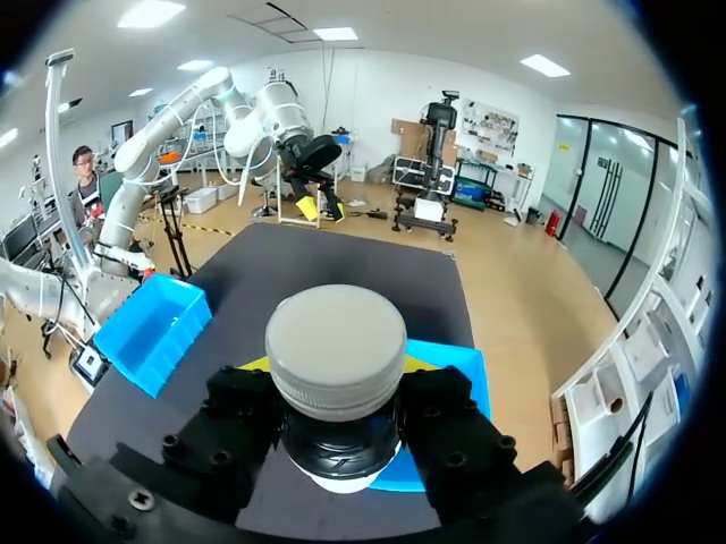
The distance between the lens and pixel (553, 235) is 295.5 cm.
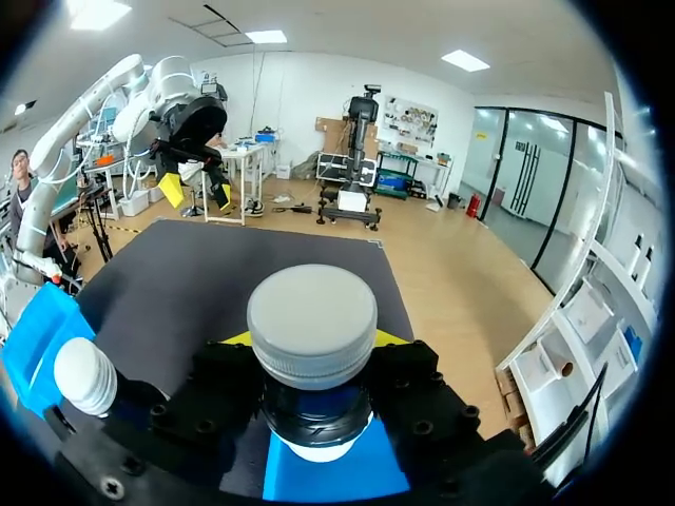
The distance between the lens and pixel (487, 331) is 124.7 cm.
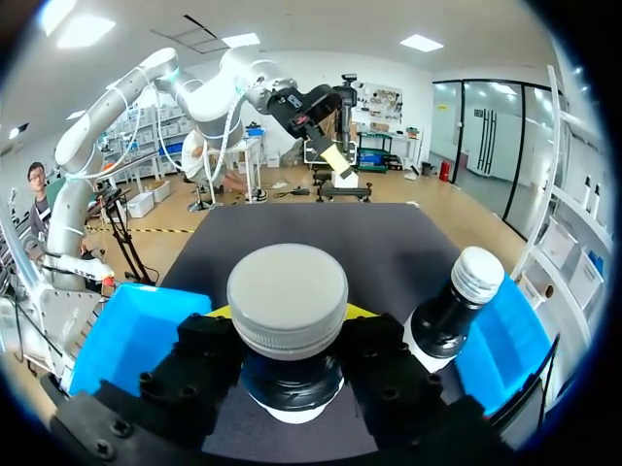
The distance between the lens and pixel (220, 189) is 267.1 cm.
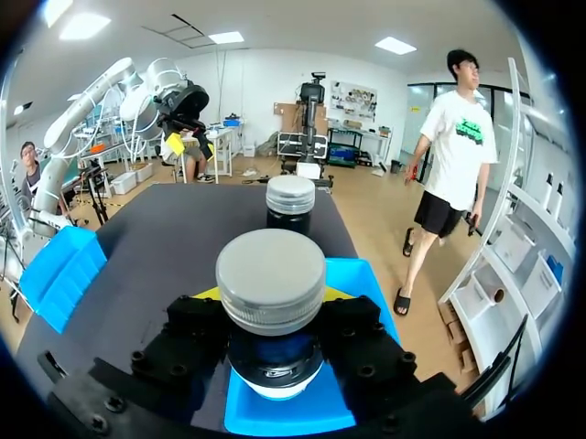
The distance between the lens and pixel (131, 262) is 30.0 cm.
